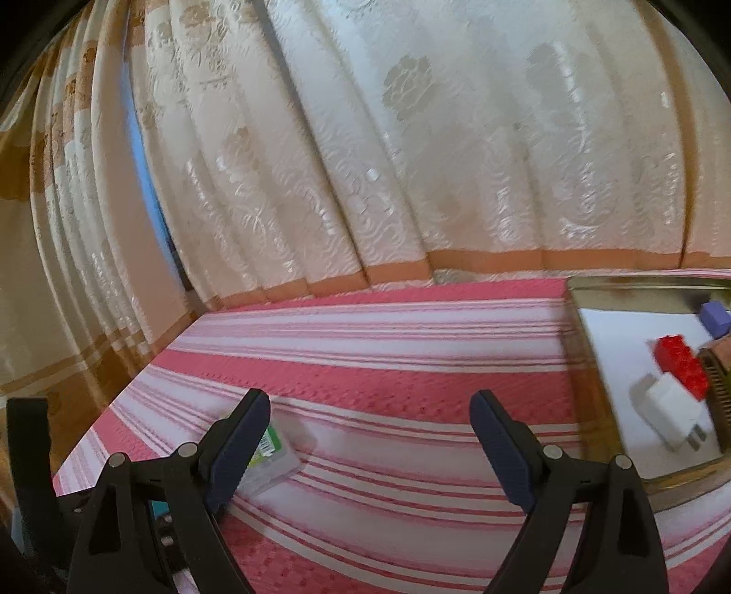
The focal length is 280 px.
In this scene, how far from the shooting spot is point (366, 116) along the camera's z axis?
279 millimetres

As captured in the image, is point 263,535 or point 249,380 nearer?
point 263,535

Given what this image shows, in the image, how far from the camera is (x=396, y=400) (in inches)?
8.60

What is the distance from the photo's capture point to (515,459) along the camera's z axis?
0.221 feet

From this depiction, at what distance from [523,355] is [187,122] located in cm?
56.7

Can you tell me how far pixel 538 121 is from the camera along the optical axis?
22.4cm

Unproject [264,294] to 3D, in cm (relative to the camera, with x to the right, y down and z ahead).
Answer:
(-18.5, -3.4, 47.6)

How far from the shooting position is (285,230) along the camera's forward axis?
1.282 feet

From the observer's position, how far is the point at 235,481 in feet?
0.24

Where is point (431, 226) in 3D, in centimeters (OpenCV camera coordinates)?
(8.4, -11.8, 35.9)

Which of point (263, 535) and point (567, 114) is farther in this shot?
point (567, 114)

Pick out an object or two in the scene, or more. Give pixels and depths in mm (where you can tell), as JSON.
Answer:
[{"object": "white charger", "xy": [672, 411]}, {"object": "brass tray", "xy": [590, 402], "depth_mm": 123}, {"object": "red brick", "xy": [681, 366]}, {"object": "purple cube", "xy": [715, 318]}]

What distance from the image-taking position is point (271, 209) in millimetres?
381

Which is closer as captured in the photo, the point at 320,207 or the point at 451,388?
the point at 451,388

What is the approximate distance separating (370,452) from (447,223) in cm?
28.8

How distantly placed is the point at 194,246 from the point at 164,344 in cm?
20.4

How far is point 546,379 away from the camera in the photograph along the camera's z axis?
0.615ft

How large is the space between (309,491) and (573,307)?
0.775ft
